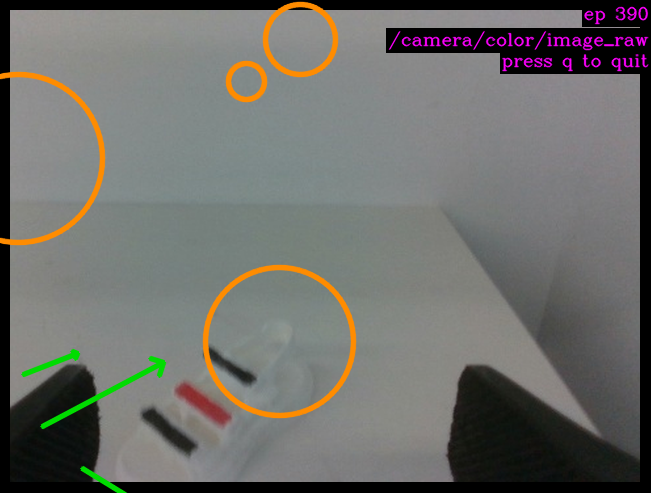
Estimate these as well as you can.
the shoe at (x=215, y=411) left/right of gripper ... left
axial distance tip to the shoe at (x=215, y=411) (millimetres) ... 162
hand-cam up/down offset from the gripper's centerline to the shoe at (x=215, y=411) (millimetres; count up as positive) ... -119
